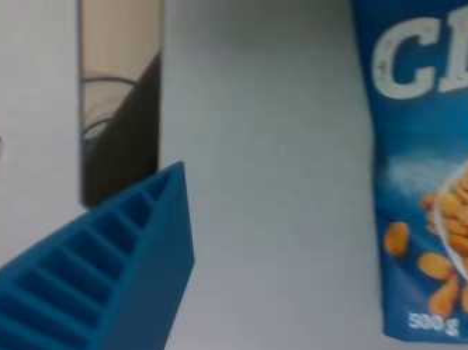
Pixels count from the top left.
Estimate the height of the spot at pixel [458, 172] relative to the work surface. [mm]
~31 mm
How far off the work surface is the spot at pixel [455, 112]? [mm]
~33 mm
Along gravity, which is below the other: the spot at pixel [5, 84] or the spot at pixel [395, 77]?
The spot at pixel [5, 84]
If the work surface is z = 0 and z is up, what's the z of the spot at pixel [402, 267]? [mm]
~19 mm
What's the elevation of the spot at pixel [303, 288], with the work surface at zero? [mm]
~0 mm
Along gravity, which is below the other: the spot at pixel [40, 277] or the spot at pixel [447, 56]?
The spot at pixel [447, 56]
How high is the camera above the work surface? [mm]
~315 mm
